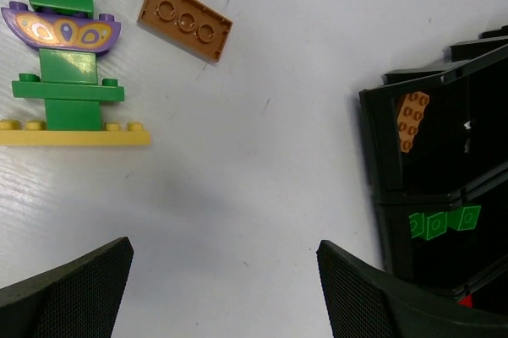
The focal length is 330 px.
### Determine whether the green lego at x=463, y=219 is within 80 cm of the end-effector fingertips. Return a boolean.
true

